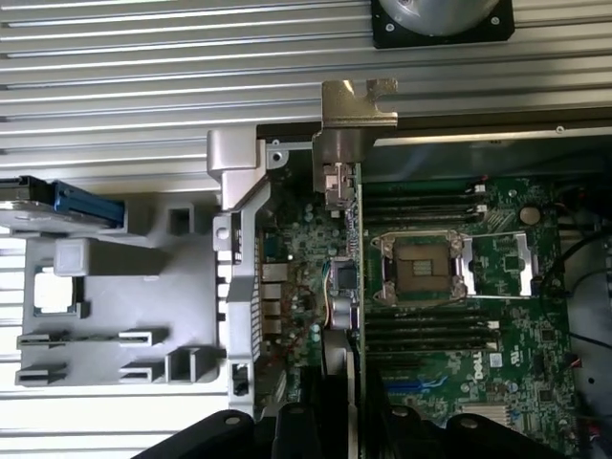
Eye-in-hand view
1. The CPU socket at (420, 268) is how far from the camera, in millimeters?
387 millimeters, roughly.
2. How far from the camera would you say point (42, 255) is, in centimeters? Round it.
Estimated at 42 centimeters.
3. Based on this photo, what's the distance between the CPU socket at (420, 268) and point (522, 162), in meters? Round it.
Around 0.14 meters.
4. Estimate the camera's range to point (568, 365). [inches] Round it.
Somewhere near 15 inches.
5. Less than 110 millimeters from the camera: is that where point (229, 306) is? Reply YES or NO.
NO
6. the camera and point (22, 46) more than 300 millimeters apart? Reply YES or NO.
YES
